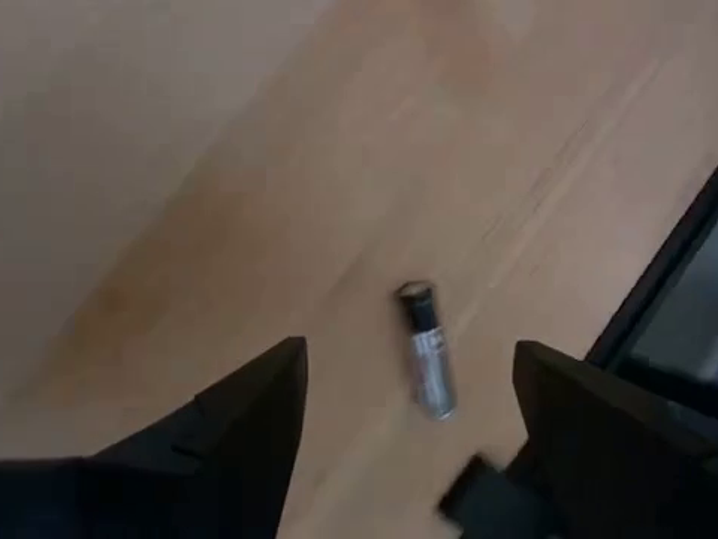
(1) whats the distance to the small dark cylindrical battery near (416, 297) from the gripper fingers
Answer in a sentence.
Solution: The separation between the fingertips and the small dark cylindrical battery near (416, 297) measures 3.4cm.
